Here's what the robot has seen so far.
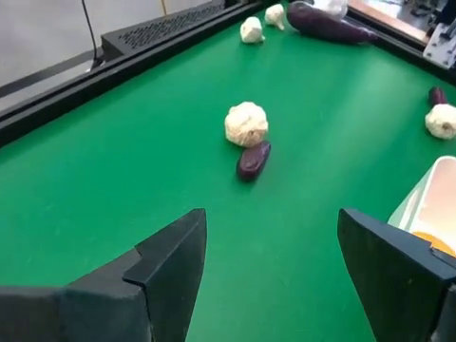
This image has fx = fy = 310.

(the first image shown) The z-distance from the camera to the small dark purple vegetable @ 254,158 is 11.9 in.
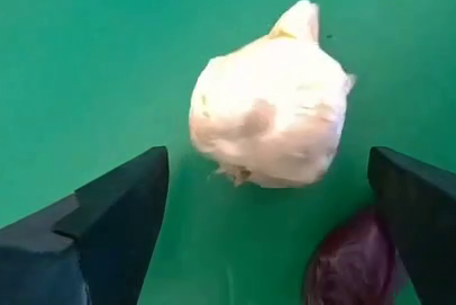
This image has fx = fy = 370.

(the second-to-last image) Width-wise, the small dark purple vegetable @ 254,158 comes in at 1.0 in.
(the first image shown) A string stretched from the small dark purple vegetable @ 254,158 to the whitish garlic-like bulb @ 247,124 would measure 1.4 in.
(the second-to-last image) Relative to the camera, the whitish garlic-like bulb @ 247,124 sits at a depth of 12.2 in.
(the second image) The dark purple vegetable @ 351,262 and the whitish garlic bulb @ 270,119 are 1.9 in apart.
